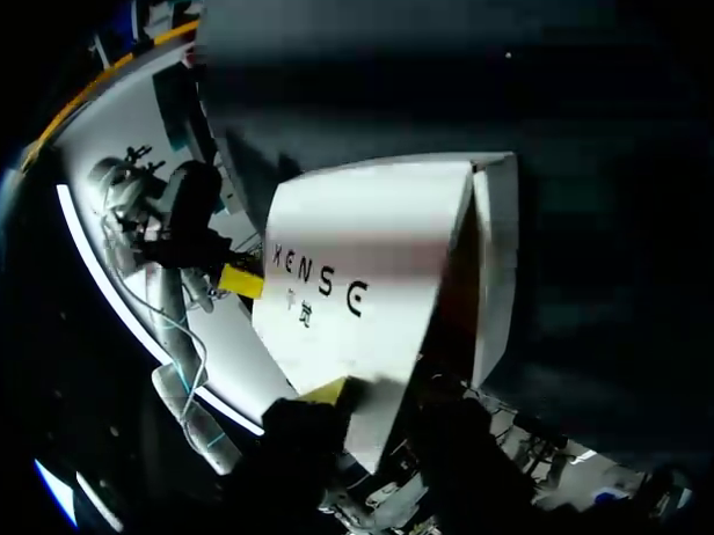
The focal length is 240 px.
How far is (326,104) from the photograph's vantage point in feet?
0.53

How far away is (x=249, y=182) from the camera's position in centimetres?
46.0

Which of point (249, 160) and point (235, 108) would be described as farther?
point (249, 160)

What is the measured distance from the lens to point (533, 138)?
7.3 centimetres

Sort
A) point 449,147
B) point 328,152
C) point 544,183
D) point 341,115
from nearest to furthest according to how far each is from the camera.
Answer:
point 544,183, point 449,147, point 341,115, point 328,152

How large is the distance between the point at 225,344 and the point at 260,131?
11.002 feet

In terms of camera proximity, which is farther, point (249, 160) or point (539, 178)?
point (249, 160)

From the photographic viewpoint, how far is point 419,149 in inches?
5.00

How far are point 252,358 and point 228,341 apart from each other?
0.47m

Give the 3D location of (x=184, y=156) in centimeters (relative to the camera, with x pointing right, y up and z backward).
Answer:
(-197.2, 129.8, -204.4)

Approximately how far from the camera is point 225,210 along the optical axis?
244.4cm

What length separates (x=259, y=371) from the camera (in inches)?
128.72

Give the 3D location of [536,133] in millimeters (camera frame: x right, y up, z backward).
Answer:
(74, 59, -70)

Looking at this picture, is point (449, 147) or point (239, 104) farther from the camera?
point (239, 104)

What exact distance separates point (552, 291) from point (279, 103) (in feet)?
0.94

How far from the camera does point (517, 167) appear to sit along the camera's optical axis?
86 mm

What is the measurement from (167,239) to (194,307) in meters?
1.62

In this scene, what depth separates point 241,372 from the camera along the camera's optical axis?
3.07 m

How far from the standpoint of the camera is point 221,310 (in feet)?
9.35

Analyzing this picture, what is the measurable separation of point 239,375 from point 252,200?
3.41 m

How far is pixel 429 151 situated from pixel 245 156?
0.40 metres

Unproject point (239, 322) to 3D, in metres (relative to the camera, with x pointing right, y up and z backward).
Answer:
(-1.644, -0.731, -3.033)

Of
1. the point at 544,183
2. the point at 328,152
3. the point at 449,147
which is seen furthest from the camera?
the point at 328,152
